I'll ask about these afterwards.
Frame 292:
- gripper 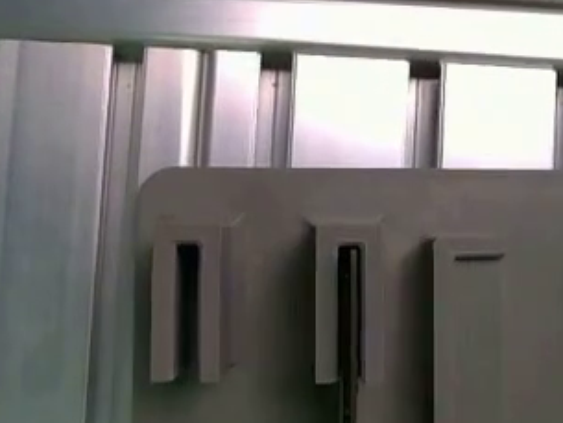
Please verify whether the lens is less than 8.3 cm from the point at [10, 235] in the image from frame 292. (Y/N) N
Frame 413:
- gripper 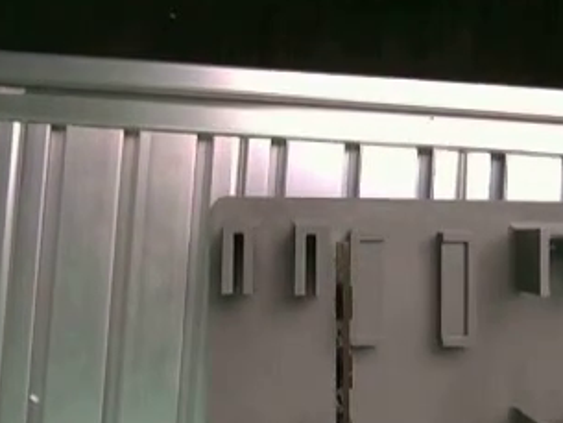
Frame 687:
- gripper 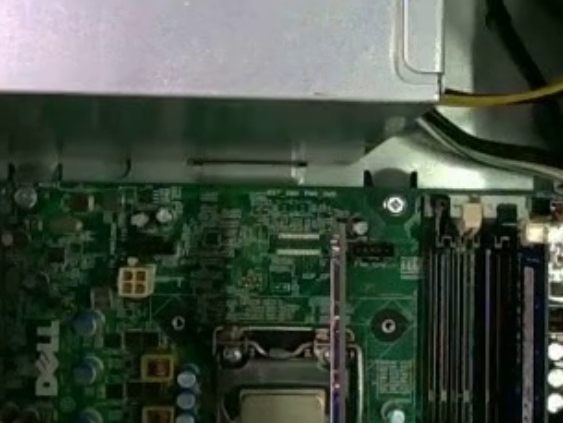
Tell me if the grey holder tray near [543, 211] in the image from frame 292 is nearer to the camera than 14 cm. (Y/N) N
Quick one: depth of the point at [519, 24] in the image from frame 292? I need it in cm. 19.3
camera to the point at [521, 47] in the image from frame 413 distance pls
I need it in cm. 118.3
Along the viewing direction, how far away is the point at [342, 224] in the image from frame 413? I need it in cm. 38.4
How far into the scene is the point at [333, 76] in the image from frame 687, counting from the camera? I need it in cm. 12.3
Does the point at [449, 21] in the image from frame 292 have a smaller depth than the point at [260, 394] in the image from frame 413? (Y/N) Y
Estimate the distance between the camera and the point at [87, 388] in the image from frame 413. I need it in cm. 38.9
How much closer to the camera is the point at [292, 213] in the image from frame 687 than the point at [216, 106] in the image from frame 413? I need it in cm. 12.8
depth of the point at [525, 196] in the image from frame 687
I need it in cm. 26.5
